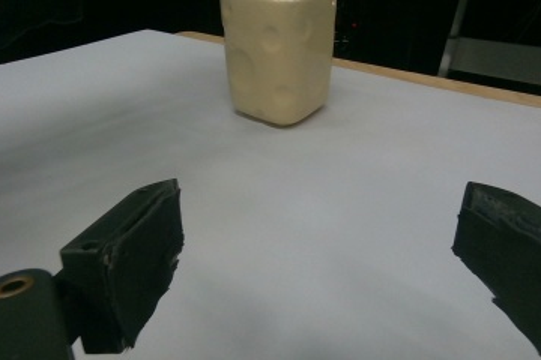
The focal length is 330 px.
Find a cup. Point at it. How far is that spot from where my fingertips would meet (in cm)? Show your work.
Where the fingertips would meet: pixel (310, 198), depth: about 11.2 cm
Cup: pixel (280, 60), depth: about 26.8 cm
Ahead = object depth - fingertip depth = 26.8 - 11.2 = 15.6 cm
Right of the fingertips: about -1.3 cm
Down from the fingertips: about -10.4 cm
Distance = sqrt(ahead^2 + right^2 + down^2) = sqrt(15.6^2 + (-1.3)^2 + (-10.4)^2) = 18.8 cm
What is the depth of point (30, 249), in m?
0.195
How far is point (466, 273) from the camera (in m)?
0.179
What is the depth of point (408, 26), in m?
1.567
